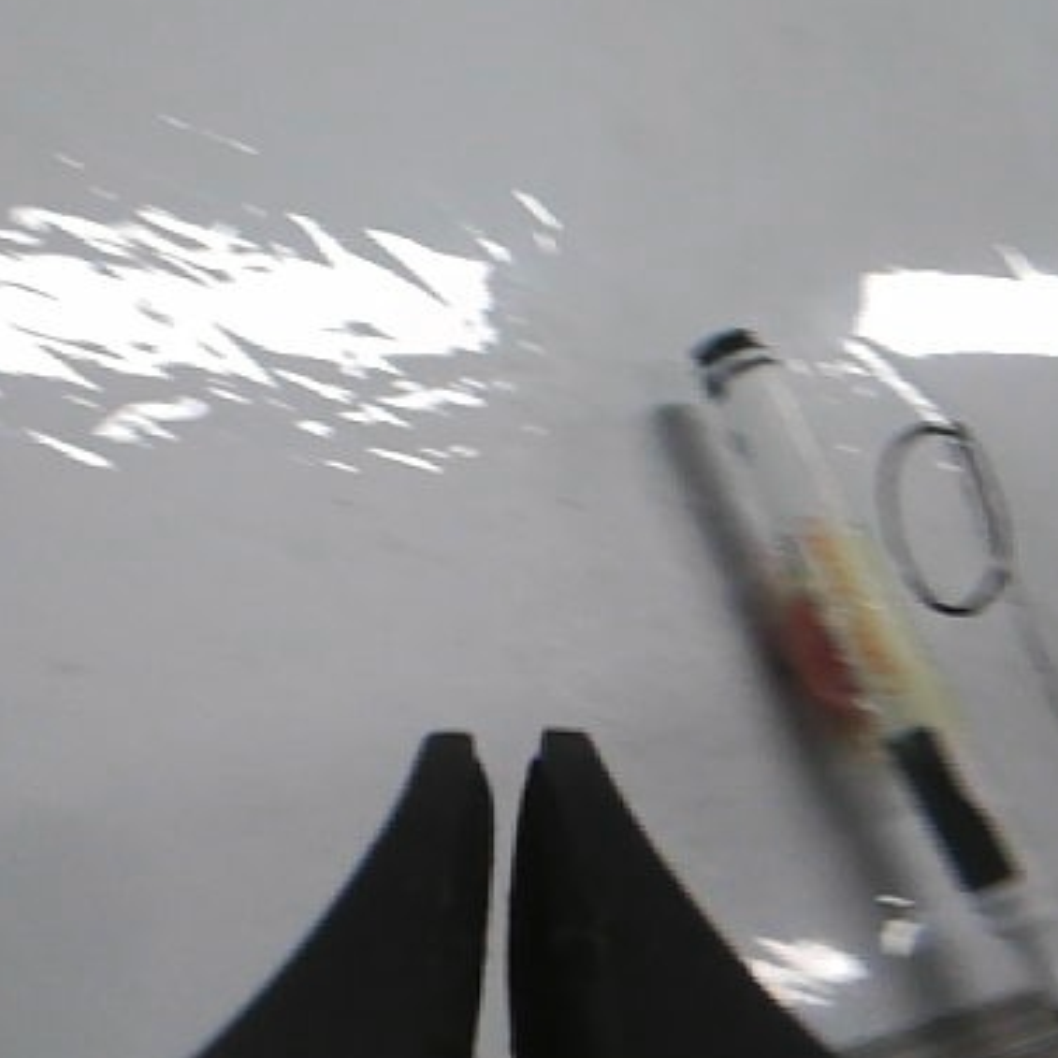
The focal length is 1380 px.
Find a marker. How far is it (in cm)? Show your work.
Pixel: (857, 655)
Endpoints: (701, 347), (997, 933)
Apparent span = √((997 − 701)² + (933 − 347)²) = 657 px
Real span ≈ 12.1 cm
Distance from the camera = focal length × real span / apparent span = 1380 × 12.1 / 657 = 25.4 cm
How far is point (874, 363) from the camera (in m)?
0.32
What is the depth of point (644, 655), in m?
0.26
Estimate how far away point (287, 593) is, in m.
0.23
